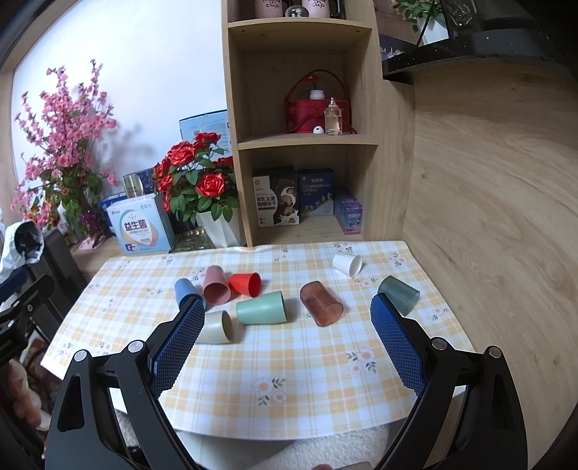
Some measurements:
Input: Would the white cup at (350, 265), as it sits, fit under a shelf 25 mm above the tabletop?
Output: No
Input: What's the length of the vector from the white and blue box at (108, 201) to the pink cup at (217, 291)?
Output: 914 mm
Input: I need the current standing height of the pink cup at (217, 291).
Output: 71 mm
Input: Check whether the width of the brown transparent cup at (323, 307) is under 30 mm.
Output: No
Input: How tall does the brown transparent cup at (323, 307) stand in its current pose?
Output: 67 mm
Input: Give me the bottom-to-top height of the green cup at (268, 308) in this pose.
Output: 72 mm
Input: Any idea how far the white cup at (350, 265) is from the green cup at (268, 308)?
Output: 262 mm
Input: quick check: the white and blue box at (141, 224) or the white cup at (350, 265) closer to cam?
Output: The white cup
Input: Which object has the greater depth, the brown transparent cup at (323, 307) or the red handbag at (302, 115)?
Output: The red handbag
